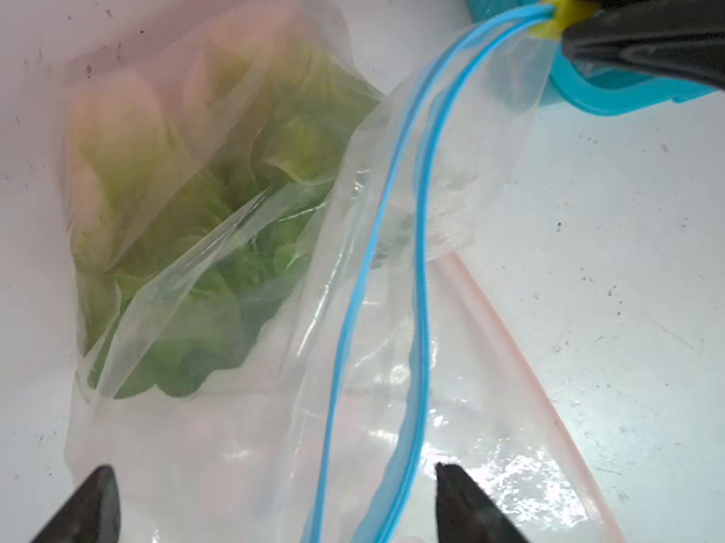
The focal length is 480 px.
The surface at (454, 299) — depth?
Options: 111 mm | 199 mm | 357 mm
=> 357 mm
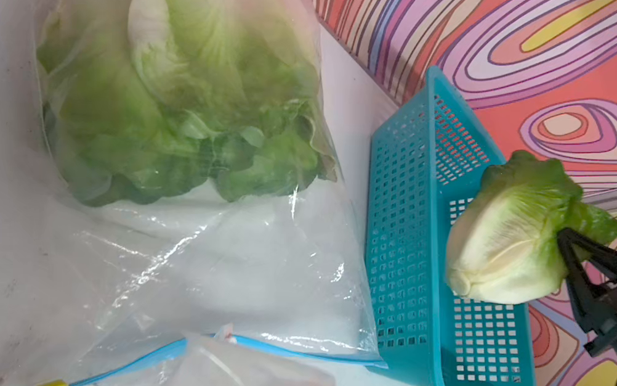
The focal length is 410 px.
The surface at (533, 254) — depth?
Options: 261 mm | 179 mm | 123 mm | 381 mm
=> 381 mm
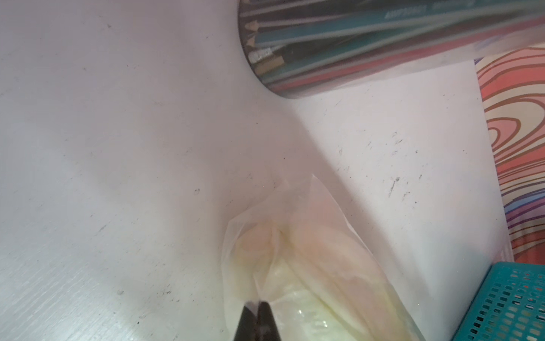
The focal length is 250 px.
The surface at (329, 130) — depth?
Options: 73 mm | 125 mm | 215 mm
=> 215 mm
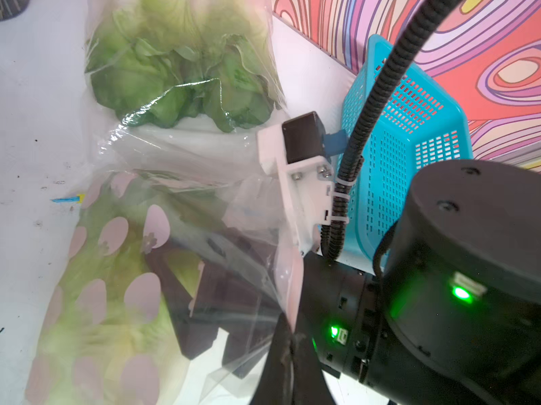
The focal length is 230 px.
The surface at (405, 133) — depth?
Options: 262 mm | 478 mm
=> 478 mm
